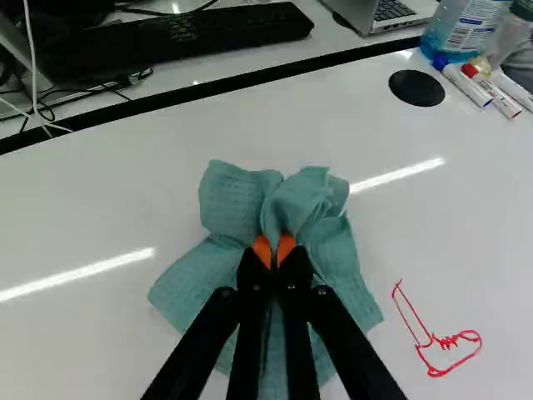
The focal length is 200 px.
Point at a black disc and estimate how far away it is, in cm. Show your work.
Pixel: (416, 87)
Endpoints: (388, 79), (444, 97)
Size in pixels = √((444 - 388)² + (97 - 79)²) = 59 px
Actual size ≈ 9.1 cm
Depth = focal length · actual size / size in pixels = 200 · 9.1 / 59 = 30.8 cm
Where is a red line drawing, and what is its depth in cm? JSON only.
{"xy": [431, 337], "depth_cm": 18.2}
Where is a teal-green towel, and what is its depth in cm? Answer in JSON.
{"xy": [230, 200], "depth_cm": 17.0}
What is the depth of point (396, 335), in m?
0.183
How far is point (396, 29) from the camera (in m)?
0.379
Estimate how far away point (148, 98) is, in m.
0.306
